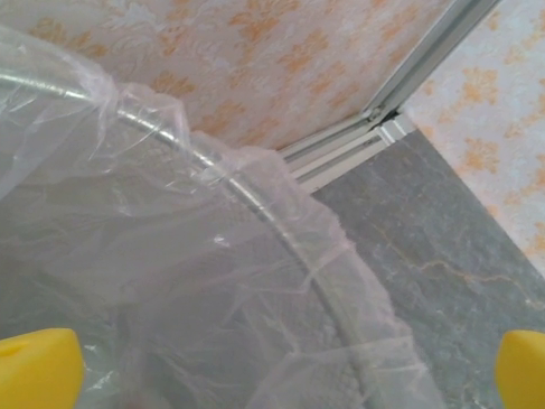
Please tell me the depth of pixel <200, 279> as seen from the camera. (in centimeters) 19.2
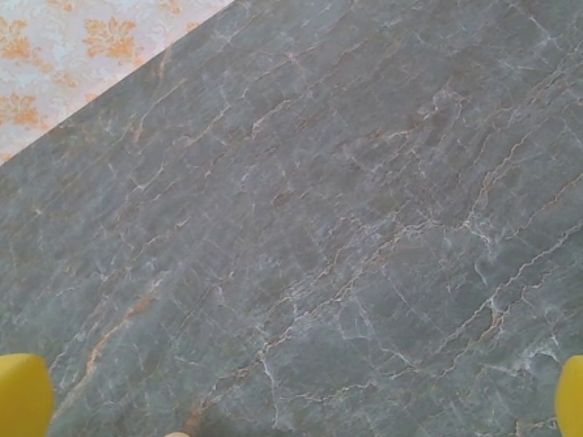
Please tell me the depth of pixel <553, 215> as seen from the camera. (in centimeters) 25.5
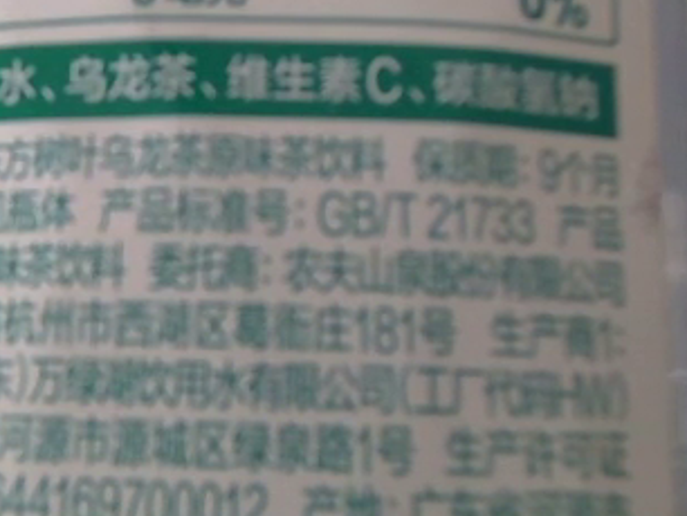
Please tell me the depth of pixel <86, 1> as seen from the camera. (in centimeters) 5.4
